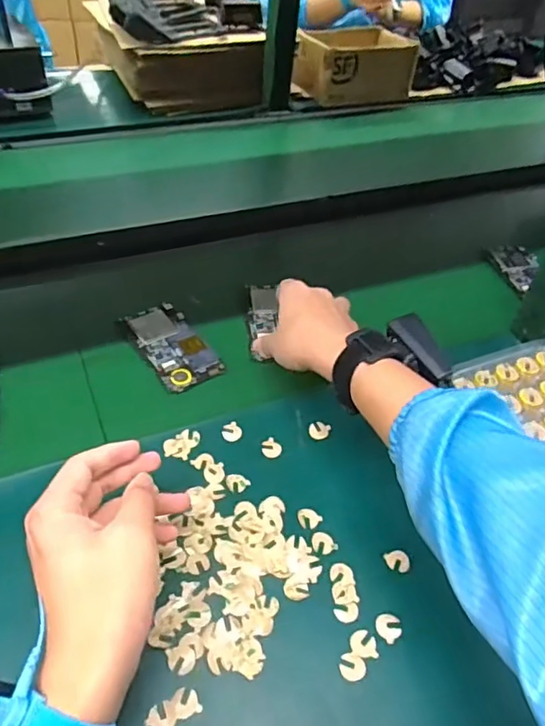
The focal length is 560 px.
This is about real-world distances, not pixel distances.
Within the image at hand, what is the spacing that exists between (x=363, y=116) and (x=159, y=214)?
45.8cm

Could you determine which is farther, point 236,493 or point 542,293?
point 542,293

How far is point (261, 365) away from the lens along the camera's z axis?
23.26 inches

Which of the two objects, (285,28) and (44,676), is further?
(285,28)

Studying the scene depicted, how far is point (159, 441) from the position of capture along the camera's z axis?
19.70 inches

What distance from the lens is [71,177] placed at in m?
1.081

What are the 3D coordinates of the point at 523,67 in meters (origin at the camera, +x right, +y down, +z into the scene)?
(0.580, -0.682, 1.299)

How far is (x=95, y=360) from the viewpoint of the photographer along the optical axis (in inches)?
22.75

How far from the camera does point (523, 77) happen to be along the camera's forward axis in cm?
128.1

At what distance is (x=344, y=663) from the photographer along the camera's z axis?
1.267 feet

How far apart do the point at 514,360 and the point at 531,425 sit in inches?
3.13

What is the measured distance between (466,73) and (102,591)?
121.1 cm

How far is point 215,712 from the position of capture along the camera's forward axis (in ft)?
1.183

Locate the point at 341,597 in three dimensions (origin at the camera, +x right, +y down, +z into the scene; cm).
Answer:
(5.2, 17.4, 41.8)

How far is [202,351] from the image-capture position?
59.4 cm

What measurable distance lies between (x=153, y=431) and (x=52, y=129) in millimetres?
737

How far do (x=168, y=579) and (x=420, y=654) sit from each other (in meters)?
0.188

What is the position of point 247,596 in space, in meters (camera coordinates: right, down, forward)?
(-0.018, 0.170, 0.409)

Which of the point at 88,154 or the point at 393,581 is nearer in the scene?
the point at 393,581

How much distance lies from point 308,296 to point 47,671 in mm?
350

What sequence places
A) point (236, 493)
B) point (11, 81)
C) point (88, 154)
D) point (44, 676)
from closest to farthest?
1. point (44, 676)
2. point (236, 493)
3. point (11, 81)
4. point (88, 154)

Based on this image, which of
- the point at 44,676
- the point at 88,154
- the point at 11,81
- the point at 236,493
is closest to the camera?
the point at 44,676

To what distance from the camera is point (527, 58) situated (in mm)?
1299
